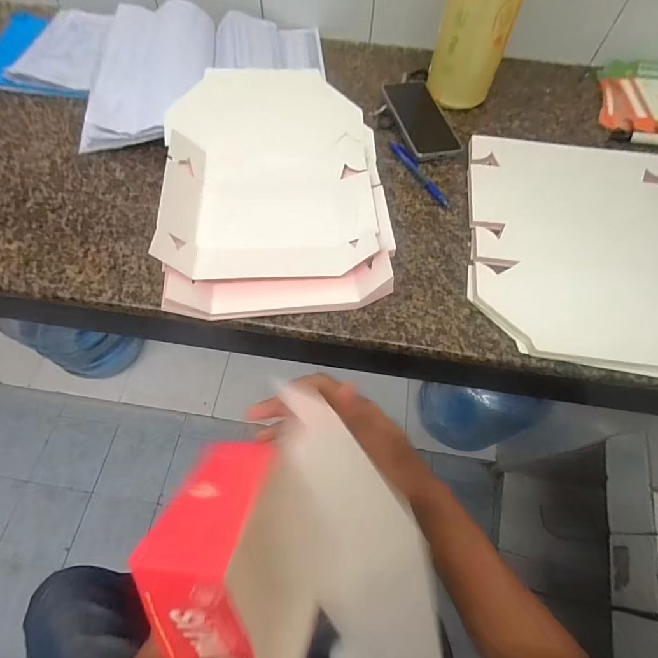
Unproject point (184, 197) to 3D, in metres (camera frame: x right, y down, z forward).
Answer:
(-0.178, -0.162, 0.475)

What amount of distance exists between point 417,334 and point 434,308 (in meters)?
0.04

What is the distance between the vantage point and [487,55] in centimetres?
55.5

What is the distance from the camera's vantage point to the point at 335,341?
453 mm

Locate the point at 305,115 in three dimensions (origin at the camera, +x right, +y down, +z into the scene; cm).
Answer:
(-3.5, -31.6, 57.1)

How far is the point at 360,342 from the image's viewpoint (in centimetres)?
44.7

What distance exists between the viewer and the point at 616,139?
2.002 feet

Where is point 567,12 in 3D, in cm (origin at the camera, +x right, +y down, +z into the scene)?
(42.7, -56.8, 69.2)

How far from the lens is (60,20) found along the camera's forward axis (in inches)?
26.90

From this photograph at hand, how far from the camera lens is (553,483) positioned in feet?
3.17

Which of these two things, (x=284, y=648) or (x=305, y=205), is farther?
(x=305, y=205)

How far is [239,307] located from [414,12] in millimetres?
628

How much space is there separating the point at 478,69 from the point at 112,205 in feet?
1.84

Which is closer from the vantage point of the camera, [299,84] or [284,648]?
[284,648]

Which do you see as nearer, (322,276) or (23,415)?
(322,276)

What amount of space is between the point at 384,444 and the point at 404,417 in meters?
0.95

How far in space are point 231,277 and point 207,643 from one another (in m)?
0.34

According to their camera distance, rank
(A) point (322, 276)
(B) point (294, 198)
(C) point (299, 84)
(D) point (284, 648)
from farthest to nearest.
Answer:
(C) point (299, 84)
(B) point (294, 198)
(A) point (322, 276)
(D) point (284, 648)

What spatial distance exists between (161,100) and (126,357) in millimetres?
869

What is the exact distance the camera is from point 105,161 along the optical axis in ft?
1.82

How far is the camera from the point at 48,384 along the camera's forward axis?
120.5 cm

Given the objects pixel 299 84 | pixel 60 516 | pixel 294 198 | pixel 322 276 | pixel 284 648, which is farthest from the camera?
pixel 60 516

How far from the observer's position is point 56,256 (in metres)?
0.48
